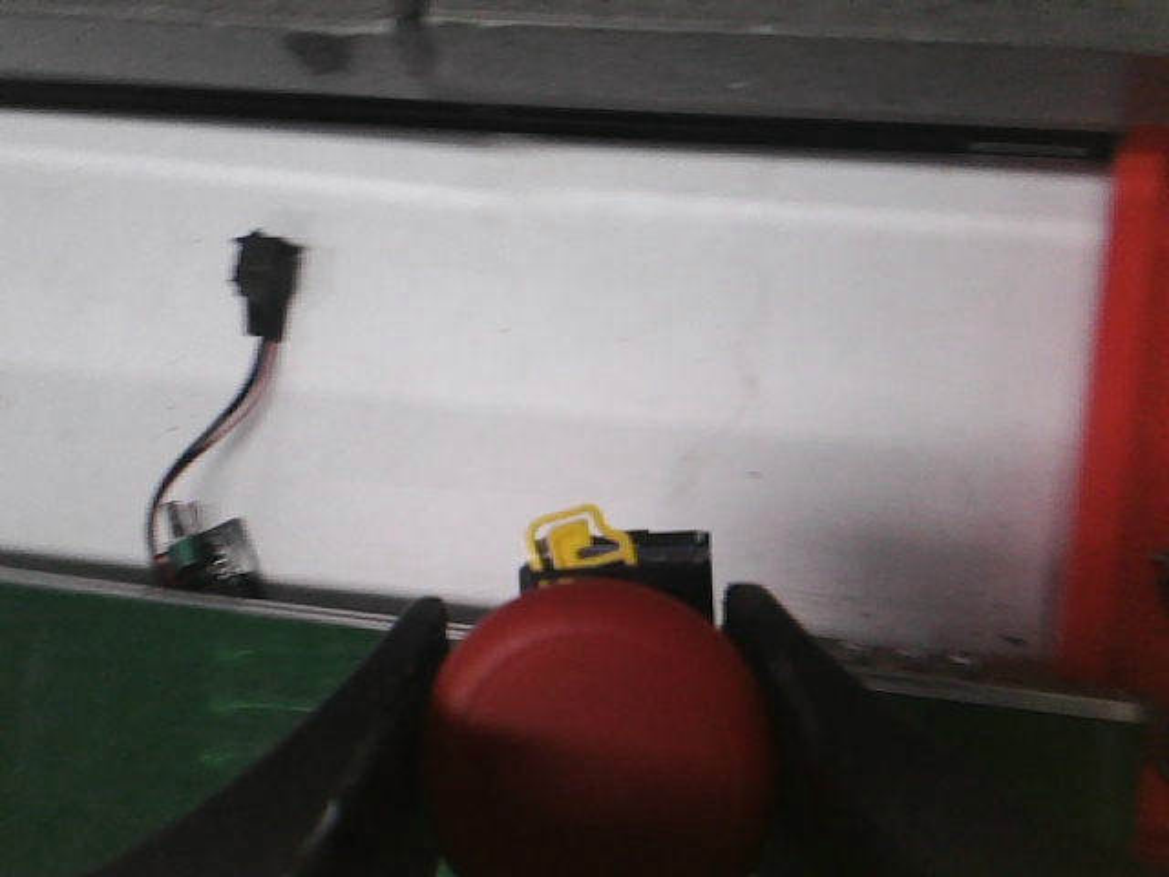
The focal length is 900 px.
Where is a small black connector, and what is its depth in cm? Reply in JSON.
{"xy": [265, 265], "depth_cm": 34.4}
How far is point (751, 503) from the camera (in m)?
0.316
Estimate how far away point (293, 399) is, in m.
0.350
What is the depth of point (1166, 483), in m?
0.289
